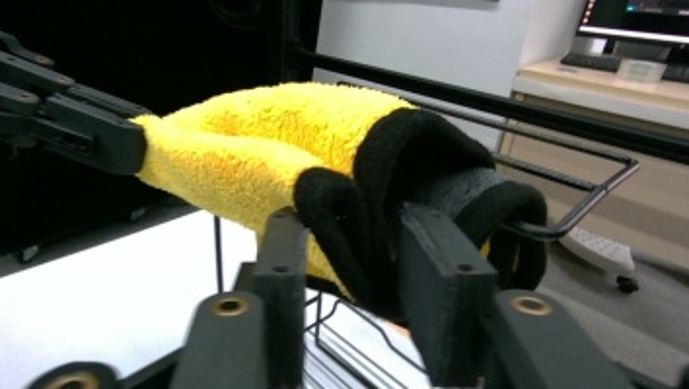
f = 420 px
- Distance of the point at (133, 244) from the lens? Measure in m.
- ~0.547m
- Distance of the point at (294, 331) from the lens? Measure in m.
- ~0.074m
- Distance of the point at (503, 378) from the lens? Measure in m.
- ~0.069m
- Distance of the point at (654, 35) from the lens? Measure in m.
- ~1.405m
- Distance of the point at (137, 277) from the lens? Measure in m.
- ~0.490m
- Distance of the point at (639, 220) from the lens? Measure in m.
- ~1.222m
- distance camera the point at (680, 0)
Measure in m.
- ~1.347m
- Give me the direct distance from the point at (654, 35) to the point at (680, 0). Measure in m.
- ~0.102m
